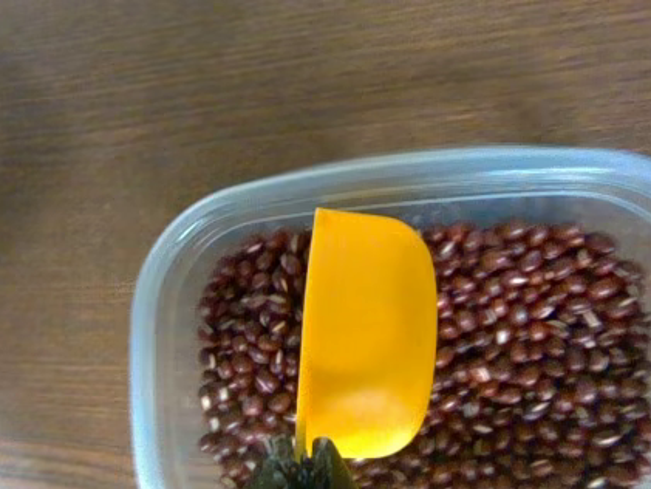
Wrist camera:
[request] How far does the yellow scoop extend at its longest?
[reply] ~5.7 centimetres.
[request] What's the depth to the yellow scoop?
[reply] ~11.3 centimetres.
